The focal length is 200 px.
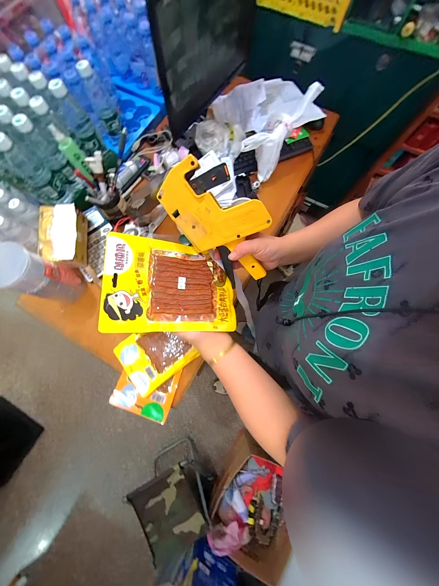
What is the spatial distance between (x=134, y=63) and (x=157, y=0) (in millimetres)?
434

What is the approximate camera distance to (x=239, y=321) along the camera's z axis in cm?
125.9

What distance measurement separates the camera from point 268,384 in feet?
1.08

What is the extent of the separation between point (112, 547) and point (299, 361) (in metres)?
1.61

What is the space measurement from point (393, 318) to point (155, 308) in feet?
0.99

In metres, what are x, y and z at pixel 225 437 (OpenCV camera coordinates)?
(0.033, 0.851, 1.145)

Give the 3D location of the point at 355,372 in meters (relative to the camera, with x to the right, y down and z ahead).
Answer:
(0.128, 0.076, 0.188)

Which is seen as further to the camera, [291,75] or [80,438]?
[80,438]

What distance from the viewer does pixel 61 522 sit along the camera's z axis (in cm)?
102.3

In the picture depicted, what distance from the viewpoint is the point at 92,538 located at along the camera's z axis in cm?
101.7

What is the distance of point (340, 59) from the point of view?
75.4cm

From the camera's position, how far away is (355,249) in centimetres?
24.0

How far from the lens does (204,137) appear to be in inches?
26.55

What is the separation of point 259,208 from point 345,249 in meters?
0.13

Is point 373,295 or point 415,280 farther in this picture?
point 373,295

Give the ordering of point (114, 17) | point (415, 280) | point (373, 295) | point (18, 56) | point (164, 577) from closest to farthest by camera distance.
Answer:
point (415, 280) → point (373, 295) → point (18, 56) → point (114, 17) → point (164, 577)

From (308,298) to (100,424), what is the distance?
1430 mm

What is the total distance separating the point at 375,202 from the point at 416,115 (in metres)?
0.89

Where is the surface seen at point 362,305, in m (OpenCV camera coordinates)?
(0.151, 0.014, 0.212)

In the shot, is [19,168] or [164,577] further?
[164,577]

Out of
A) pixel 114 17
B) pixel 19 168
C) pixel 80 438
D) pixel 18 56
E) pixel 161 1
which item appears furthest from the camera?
pixel 80 438

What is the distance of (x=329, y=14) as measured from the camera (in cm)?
65.8

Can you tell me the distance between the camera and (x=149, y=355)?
0.55 meters
